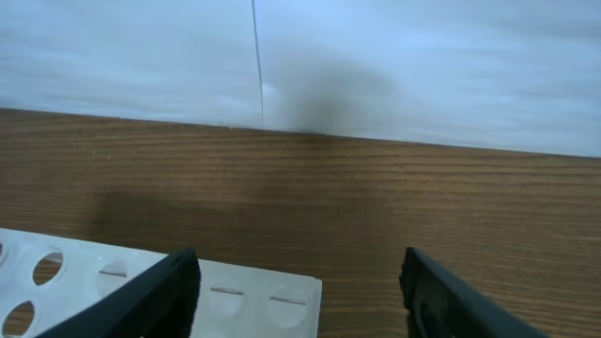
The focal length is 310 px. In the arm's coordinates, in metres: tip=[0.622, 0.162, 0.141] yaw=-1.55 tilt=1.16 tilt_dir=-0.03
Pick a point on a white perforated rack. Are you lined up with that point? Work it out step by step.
White perforated rack: at (257, 303)
Spot straight below the gripper: (297, 296)
Gap right in the picture ≈ -0.019 m
Gap up in the picture ≈ -0.004 m
Picture right, in the arm's axes = (cos(yaw), sin(yaw)) = (cos(-1.55), sin(-1.55)) = (0.021, -1.000)
Picture up, in the arm's axes = (-sin(yaw), cos(yaw)) = (1.000, 0.021)
Move = gap right × picture right + gap up × picture up = -0.019 × (0.021, -1.000) + (-0.004) × (1.000, 0.021) = (-0.004, 0.019) m
Target = tip + move = (0.622, 0.162) + (-0.004, 0.019) = (0.618, 0.181) m
Length of the move = √((-0.004)² + 0.019²) = 0.019 m
Lined up (within 0.02 m)? 0.019 < 0.02, so yes
